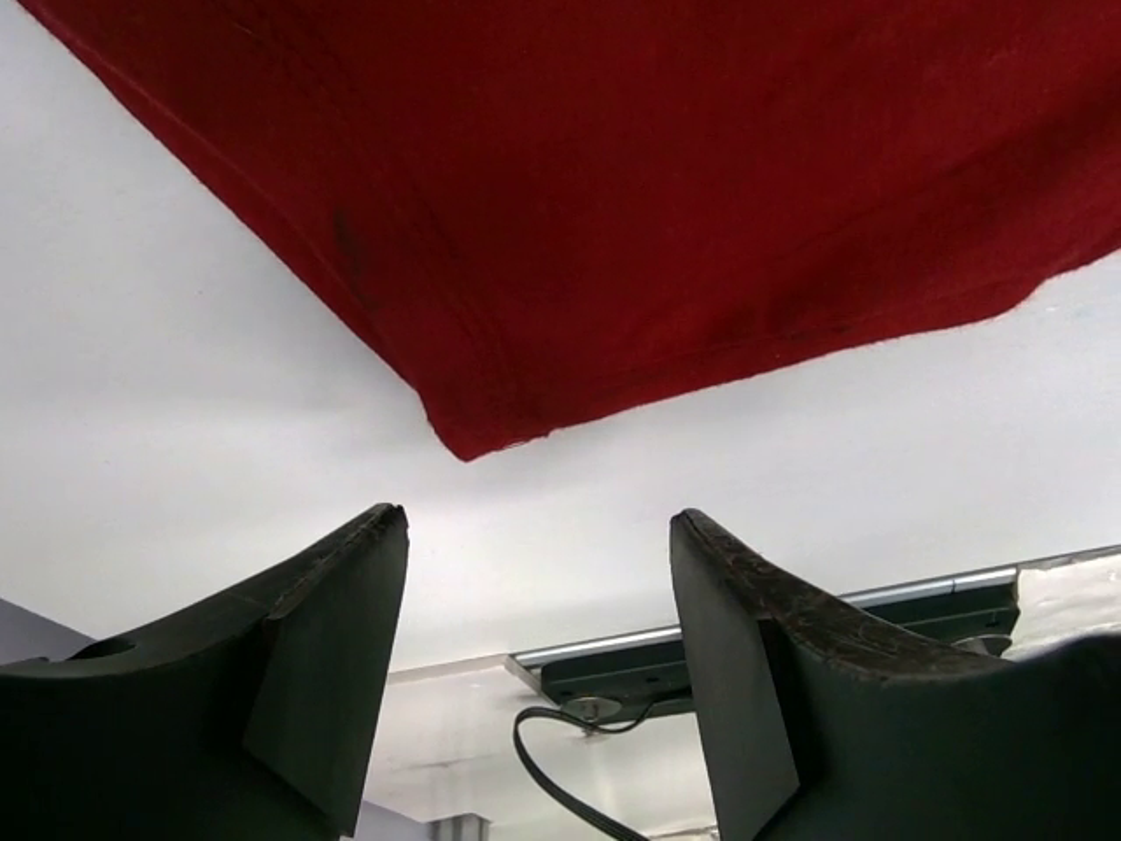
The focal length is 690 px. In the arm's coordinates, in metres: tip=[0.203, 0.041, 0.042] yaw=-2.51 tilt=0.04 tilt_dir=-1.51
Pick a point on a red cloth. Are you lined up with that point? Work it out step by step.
Red cloth: pixel (582, 211)
Going straight down, the gripper lands at: (538, 416)
Offset right in the picture ~ 0.010 m
Offset up in the picture ~ 0.055 m
Picture right, in the arm's axes = (cos(yaw), sin(yaw)) = (cos(-2.51), sin(-2.51)) = (-0.807, -0.590)
Picture up, in the arm's axes = (-sin(yaw), cos(yaw)) = (0.590, -0.807)
Move = offset right * picture right + offset up * picture up = 0.010 * (-0.807, -0.590) + 0.055 * (0.590, -0.807) = (0.024, -0.050) m
Target = tip + move = (0.203, 0.041) + (0.024, -0.050) = (0.227, -0.009) m
Distance to move = sqrt(0.024**2 + (-0.050)**2) = 0.055 m
Lined up (within 0.02 m)? 0.055 >= 0.02, so no
